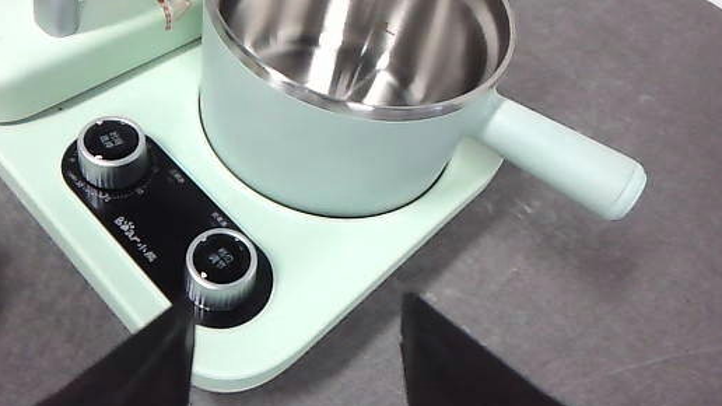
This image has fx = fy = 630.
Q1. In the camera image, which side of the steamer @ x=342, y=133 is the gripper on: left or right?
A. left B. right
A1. A. left

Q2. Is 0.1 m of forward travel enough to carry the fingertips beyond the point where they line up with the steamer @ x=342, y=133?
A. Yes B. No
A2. B. No

